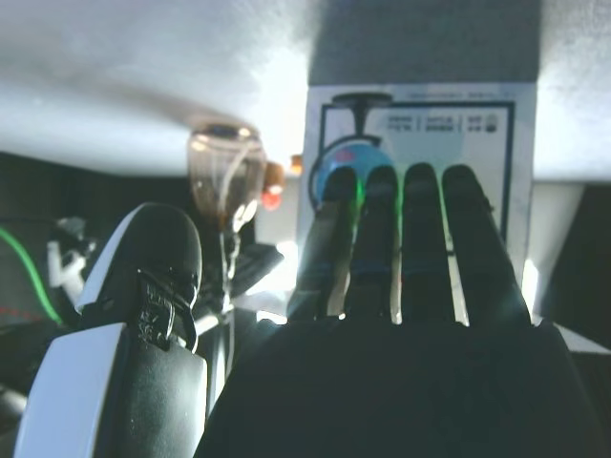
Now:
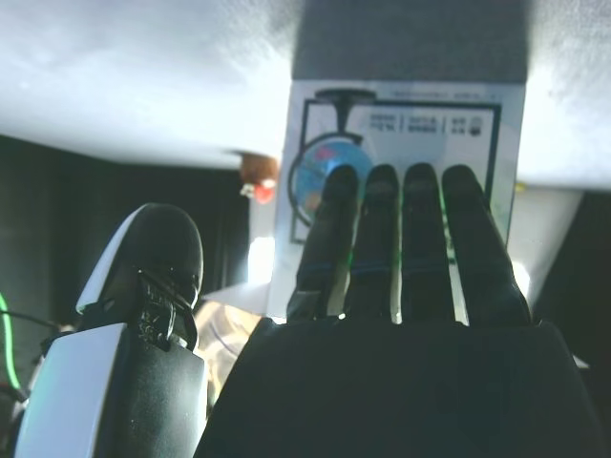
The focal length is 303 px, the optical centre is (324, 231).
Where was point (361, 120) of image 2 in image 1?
[379, 122]
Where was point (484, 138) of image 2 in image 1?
[500, 135]
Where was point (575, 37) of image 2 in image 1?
[587, 36]
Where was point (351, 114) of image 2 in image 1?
[369, 117]
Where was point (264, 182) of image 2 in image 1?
[271, 188]
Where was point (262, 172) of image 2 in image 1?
[268, 178]
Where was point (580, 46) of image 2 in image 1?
[592, 44]
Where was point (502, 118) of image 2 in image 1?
[516, 115]
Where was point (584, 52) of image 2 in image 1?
[596, 49]
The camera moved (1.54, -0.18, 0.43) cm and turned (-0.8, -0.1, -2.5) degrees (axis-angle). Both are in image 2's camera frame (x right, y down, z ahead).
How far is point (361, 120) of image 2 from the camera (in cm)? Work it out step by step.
In image 1: (379, 122)
Lens distortion: small
Corrected for the turn = (379, 122) rotated by (0.8, 0.1, 2.5) degrees = (385, 120)
Shift in x = 385 - 361 = 24 px
Pixels from centre = 385 - 324 = 61 px
Depth = (focal length · move right - pixels from centre · move ahead) / shift = (303 · 1.54 - 61 · 0.43) / 24 = (466.62 - 26.23) / 24 = 440.39 / 24 = 18.3 cm
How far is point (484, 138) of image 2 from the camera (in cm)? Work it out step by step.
In image 1: (500, 135)
Lens distortion: small
Corrected for the turn = (500, 135) rotated by (0.8, 0.1, 2.5) degrees = (506, 138)
Shift in x = 506 - 484 = 22 px
Pixels from centre = 506 - 324 = 182 px
Depth = (focal length · move right - pixels from centre · move ahead) / shift = (303 · 1.54 - 182 · 0.43) / 22 = (466.62 - 78.26) / 22 = 388.36 / 22 = 17.7 cm
